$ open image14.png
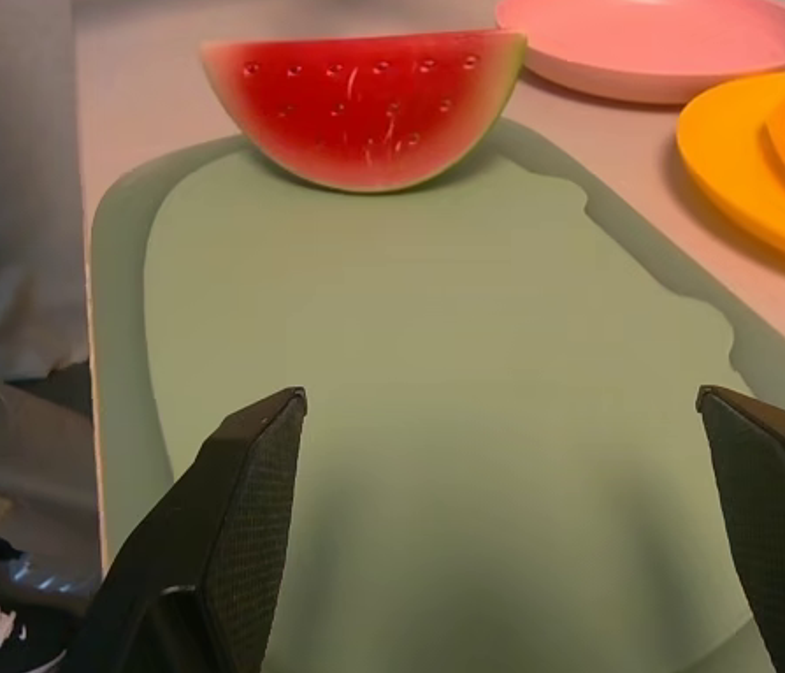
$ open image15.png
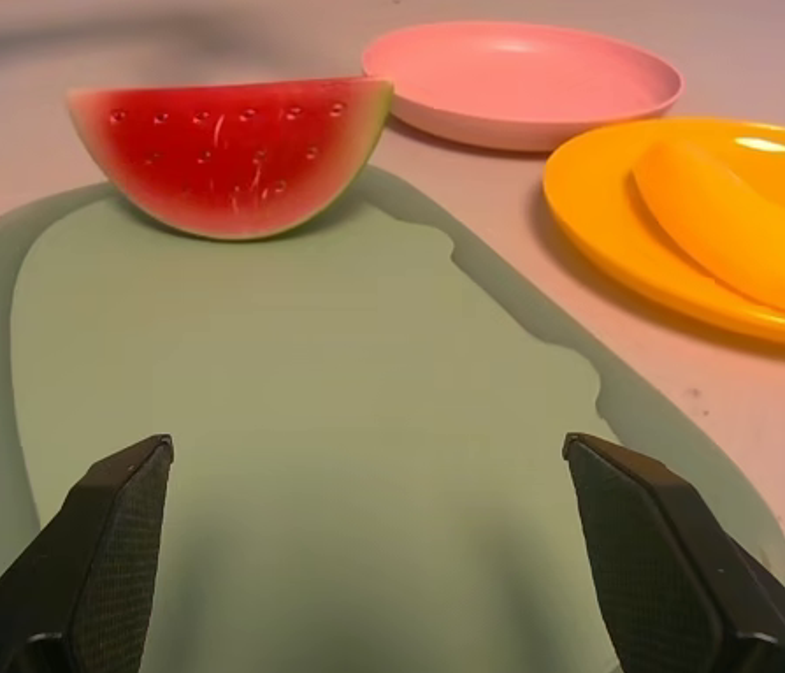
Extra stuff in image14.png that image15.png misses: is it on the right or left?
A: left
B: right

A

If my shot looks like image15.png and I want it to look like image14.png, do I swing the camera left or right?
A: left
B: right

A

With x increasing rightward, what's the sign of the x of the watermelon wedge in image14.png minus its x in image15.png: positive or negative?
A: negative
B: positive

B

